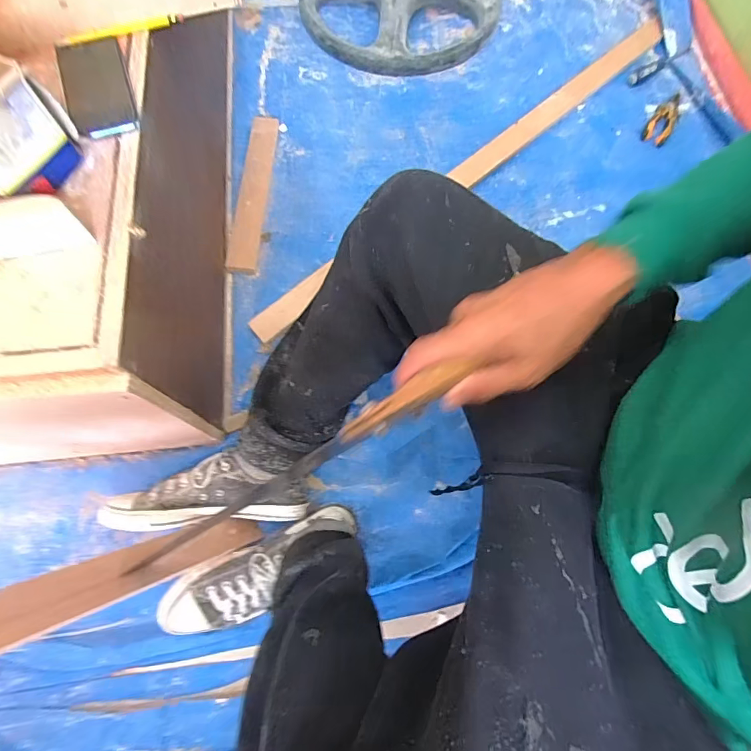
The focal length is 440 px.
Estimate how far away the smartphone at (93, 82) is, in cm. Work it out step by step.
Edge pixels: (88, 41), (108, 137)
True span parallel to the image plane ≈ 11.7 cm
Span in the image = √((108 - 88)² + (137 - 41)²) = 98 px
Distance = focal length · true span / span in the image = 440 · 11.7 / 98 = 52.5 cm
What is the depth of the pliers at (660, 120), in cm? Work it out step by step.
Edge pixels: (679, 93), (651, 141)
True span parallel to the image plane ≈ 12.2 cm
Span in the image = √((679 - 651)² + (141 - 93)²) = 56 px
Distance = focal length · true span / span in the image = 440 · 12.2 / 56 = 95.9 cm
